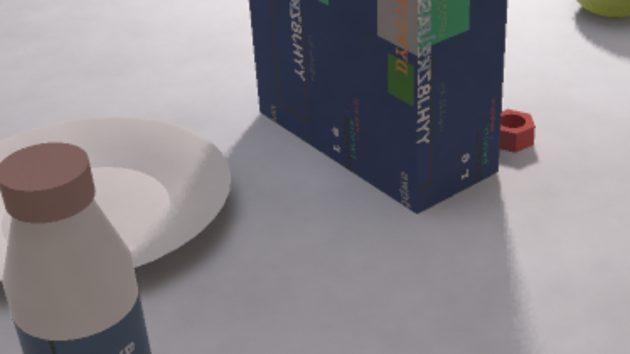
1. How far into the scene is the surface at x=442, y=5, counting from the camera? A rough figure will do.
I'd estimate 51 cm.
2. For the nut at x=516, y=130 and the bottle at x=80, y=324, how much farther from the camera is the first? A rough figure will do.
Something like 24 cm.
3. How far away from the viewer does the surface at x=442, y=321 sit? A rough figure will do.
It's roughly 50 cm from the lens.
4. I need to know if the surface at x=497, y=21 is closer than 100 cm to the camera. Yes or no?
Yes.
